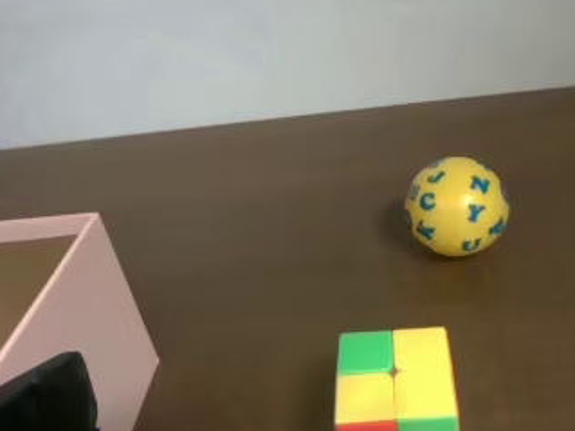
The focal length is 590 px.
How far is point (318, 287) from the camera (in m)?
0.381
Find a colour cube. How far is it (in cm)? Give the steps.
Pixel: (397, 404)
Opposite edges: (337, 414), (457, 407)
Size in the image = √((457 - 337)² + (414 - 407)²) = 120 px
True size ≈ 4.8 cm
Depth = focal length × true size / size in the image = 590 × 4.8 / 120 = 23.6 cm
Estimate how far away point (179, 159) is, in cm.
56.5
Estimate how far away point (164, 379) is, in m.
0.323
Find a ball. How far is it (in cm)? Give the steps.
Pixel: (456, 206)
Opposite edges: (409, 224), (502, 189)
Size in the image = √((502 - 409)² + (224 - 189)²) = 99 px
True size ≈ 6.2 cm
Depth = focal length × true size / size in the image = 590 × 6.2 / 99 = 36.9 cm
